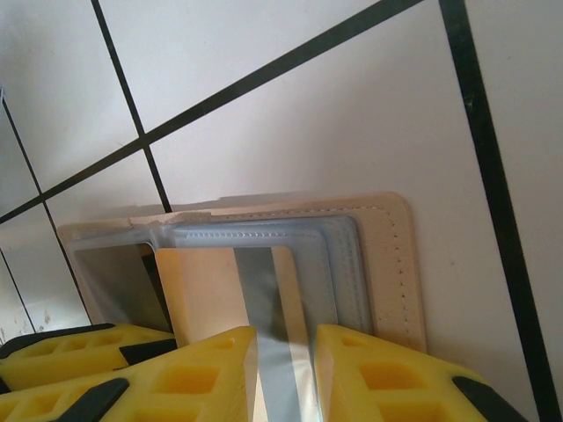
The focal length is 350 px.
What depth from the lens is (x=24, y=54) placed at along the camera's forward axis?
0.15m

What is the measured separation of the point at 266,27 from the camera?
0.08m

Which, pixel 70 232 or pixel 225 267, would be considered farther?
pixel 70 232

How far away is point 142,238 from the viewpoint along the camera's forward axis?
0.12 meters

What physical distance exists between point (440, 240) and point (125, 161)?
0.11 m

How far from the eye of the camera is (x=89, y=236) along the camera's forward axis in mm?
149

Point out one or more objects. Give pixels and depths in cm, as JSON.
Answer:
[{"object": "white card", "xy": [211, 290], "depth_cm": 11.1}]

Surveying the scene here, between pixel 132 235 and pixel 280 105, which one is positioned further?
pixel 132 235

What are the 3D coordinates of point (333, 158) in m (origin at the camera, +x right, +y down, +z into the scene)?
(0.013, -0.013, 0.083)

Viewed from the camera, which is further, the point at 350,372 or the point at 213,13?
the point at 213,13

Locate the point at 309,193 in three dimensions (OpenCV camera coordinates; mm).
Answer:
(7, -5, 90)

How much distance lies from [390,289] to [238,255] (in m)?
0.04

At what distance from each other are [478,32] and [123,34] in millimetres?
104

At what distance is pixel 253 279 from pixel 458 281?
2.09 inches

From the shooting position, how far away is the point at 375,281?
85mm

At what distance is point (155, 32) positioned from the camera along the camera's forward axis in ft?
0.34

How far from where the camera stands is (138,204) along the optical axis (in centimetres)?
13.3

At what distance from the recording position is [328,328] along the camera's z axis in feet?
0.28
